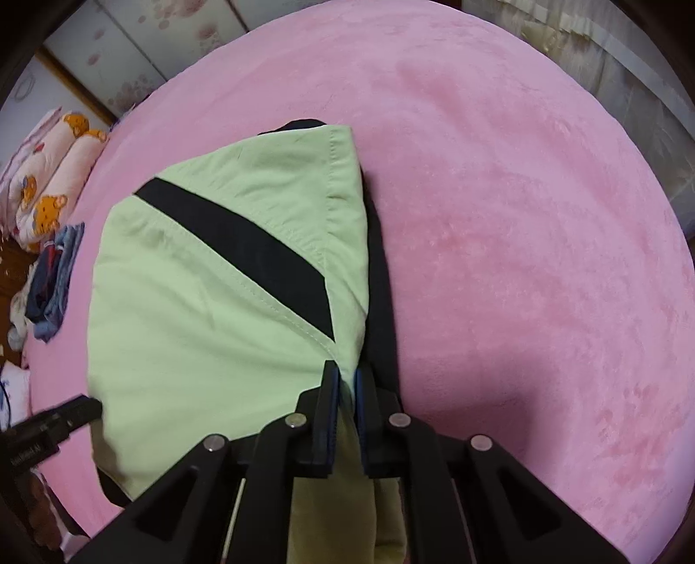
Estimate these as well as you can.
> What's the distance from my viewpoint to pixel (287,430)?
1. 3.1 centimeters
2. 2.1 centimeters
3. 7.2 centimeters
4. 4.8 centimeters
3.
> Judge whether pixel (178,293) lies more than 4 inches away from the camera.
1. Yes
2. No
1.
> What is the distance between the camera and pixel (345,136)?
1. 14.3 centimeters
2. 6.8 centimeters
1.
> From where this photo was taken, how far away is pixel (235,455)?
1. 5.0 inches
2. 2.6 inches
2.
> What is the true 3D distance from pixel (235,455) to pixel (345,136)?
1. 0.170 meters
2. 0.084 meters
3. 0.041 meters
1.
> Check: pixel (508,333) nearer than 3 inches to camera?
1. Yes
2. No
2.
